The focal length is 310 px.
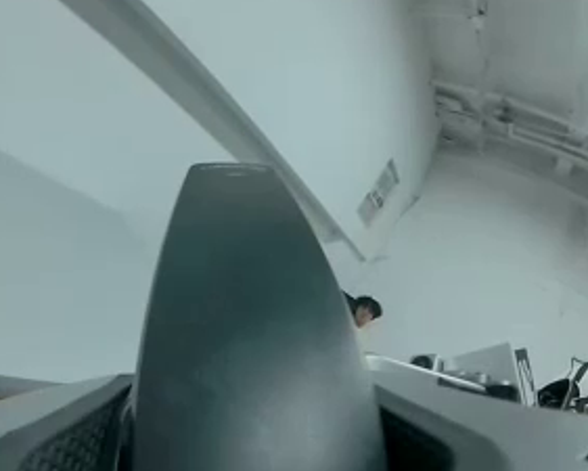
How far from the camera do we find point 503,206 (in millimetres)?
2735

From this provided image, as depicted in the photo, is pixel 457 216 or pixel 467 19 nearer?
pixel 467 19

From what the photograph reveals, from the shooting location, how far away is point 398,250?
304.5 centimetres

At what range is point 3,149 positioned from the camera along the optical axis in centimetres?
77.8

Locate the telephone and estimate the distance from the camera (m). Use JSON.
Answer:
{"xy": [254, 392], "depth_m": 0.079}

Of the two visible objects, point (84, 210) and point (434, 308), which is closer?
point (84, 210)

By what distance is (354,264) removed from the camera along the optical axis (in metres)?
3.122

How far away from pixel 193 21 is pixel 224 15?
0.457ft

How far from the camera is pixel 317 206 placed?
2.161m

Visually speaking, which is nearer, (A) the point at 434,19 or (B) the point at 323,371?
(B) the point at 323,371

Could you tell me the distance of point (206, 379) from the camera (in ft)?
0.256

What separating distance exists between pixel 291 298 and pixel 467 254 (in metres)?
3.057

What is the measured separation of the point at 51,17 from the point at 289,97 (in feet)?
3.470

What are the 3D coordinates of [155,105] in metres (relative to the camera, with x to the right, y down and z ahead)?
(-0.547, -0.532, 1.137)

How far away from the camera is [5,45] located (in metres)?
0.647

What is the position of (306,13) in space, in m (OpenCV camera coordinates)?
(0.087, -1.024, 1.291)

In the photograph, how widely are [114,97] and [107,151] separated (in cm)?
21.6

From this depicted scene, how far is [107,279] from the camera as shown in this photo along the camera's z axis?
68.9 cm
